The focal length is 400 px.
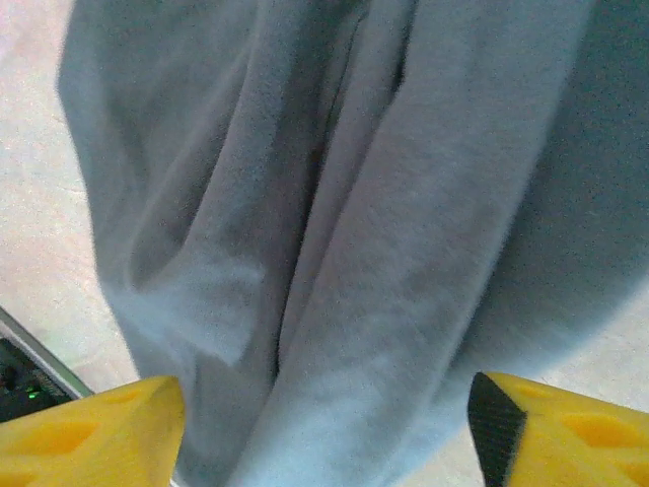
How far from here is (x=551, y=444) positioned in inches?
2.43

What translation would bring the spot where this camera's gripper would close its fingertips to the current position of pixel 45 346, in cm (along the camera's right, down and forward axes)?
(-26.0, 6.0, 27.8)

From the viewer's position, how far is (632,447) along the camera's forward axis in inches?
2.41

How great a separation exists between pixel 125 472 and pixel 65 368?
1.174 feet

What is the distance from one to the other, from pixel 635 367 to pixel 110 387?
0.344 meters

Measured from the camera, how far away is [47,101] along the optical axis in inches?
12.62

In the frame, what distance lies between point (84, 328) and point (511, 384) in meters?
0.346

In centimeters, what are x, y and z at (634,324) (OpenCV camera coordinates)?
(11.3, 2.8, 14.1)

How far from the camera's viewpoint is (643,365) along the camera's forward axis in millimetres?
141

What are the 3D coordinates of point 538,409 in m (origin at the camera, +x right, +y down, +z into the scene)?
(0.040, 0.030, 0.071)

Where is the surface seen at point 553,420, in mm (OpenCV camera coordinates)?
(40, 30, 68)

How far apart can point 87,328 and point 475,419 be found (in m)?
0.331

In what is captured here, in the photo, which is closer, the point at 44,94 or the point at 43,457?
the point at 43,457

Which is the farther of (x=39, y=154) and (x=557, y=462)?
(x=39, y=154)

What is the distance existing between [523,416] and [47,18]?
0.399 meters

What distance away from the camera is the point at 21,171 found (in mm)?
354

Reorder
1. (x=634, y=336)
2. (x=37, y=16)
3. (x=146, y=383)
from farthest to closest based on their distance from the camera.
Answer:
(x=37, y=16) > (x=634, y=336) > (x=146, y=383)

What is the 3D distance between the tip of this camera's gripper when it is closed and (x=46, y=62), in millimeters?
361

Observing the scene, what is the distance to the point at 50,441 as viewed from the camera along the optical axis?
0.071 metres

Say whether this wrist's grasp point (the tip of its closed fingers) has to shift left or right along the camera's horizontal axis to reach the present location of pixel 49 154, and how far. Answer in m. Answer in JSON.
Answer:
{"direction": "left", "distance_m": 0.227}

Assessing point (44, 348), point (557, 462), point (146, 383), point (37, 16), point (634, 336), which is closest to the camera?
point (557, 462)

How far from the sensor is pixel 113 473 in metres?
0.065

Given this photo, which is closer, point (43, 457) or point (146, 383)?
point (43, 457)

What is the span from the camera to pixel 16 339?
0.402 meters

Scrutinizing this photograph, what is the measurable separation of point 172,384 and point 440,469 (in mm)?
151

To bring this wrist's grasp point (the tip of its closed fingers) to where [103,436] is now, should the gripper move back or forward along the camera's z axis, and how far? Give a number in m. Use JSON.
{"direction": "back", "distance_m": 0.028}

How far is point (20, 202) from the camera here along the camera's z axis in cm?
36.2
